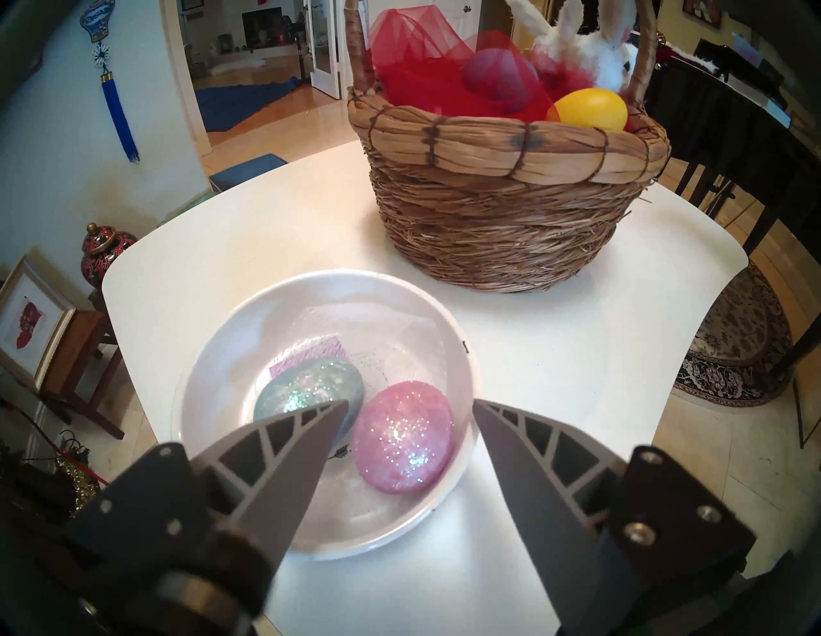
Measure the width of the pink glitter egg at (403, 429) from the image. (in cm) 4.0
Any idea how far the pink glitter egg at (403, 429) is from the white bowl at (392, 328)? (in cm) 7.7
Could you estimate how far the silvery blue glitter egg at (317, 380) is from the camera? (in cm) 13.3
the depth at the white bowl at (392, 328)? (in cm) 18.3
